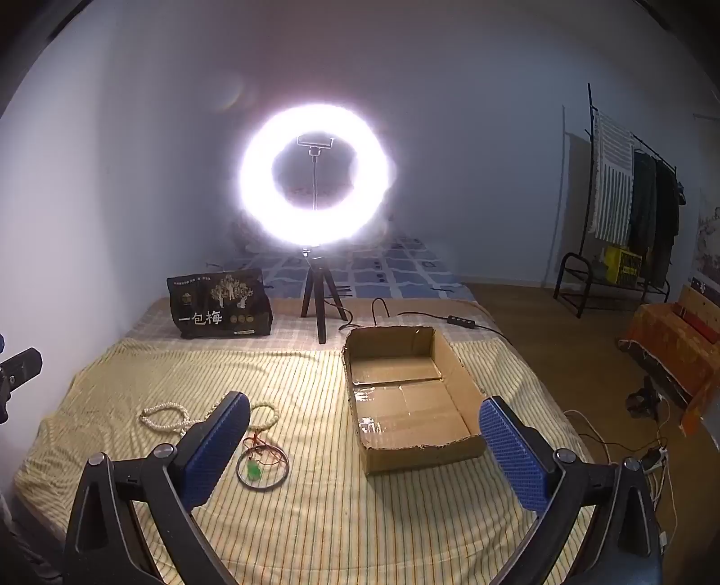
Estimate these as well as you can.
From the viewpoint, the point at (x=196, y=415) is farther than the point at (x=405, y=511) by approximately eleven centimetres.
From the point at (x=483, y=534) to the point at (x=412, y=454) it is thirteen centimetres.
The depth at the point at (x=483, y=534) is twenty-one centimetres.
Given the point at (x=412, y=454) and the point at (x=433, y=423), the farther one from the lens is the point at (x=433, y=423).
